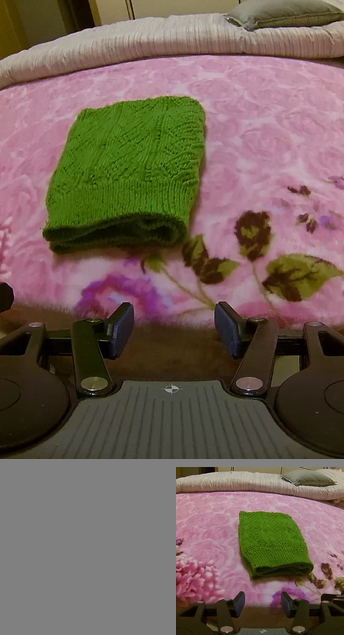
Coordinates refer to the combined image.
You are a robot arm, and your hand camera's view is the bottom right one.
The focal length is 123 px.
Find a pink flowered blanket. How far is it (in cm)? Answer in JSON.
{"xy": [199, 528], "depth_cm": 42.4}
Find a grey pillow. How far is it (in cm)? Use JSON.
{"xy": [308, 478], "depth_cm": 79.2}
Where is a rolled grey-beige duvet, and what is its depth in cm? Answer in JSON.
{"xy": [249, 482], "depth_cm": 76.0}
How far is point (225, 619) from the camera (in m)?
0.070
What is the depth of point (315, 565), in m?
0.341
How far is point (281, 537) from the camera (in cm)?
33.0
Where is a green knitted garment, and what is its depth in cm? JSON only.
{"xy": [272, 543], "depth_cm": 30.3}
